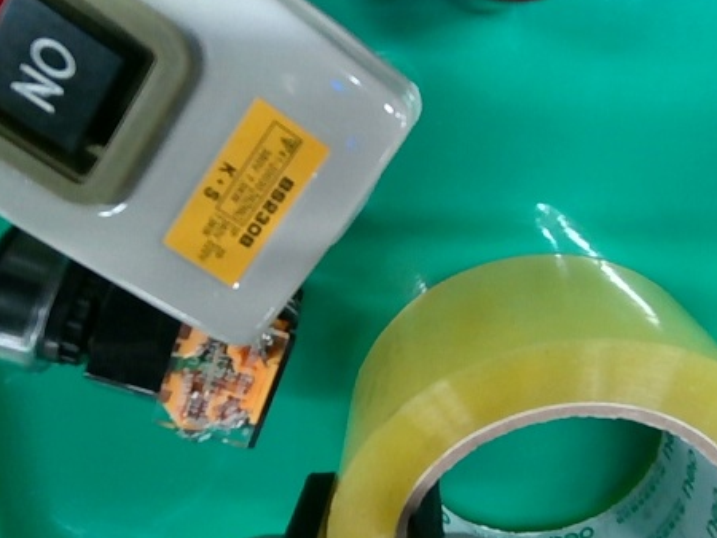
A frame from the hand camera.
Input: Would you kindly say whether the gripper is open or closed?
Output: Partly open, around the roll's wall.
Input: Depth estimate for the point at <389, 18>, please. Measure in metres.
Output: 0.137 m
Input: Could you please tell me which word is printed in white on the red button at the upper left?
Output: The button is black rather than red, and the word on it is "ON".
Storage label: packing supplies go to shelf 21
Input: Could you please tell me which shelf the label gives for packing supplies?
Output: The label gives shelf 21 for packing supplies.
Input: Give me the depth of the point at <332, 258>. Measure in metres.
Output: 0.159 m
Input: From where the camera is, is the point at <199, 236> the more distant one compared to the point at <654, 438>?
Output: no
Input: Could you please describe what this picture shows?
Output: A grey switch box with an orange-yellow label, a small part with a black body and an orange patterned side, and a roll of yellowish clear tape between the black gripper fingers lie on a shiny green surface.
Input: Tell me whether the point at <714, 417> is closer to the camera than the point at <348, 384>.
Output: yes
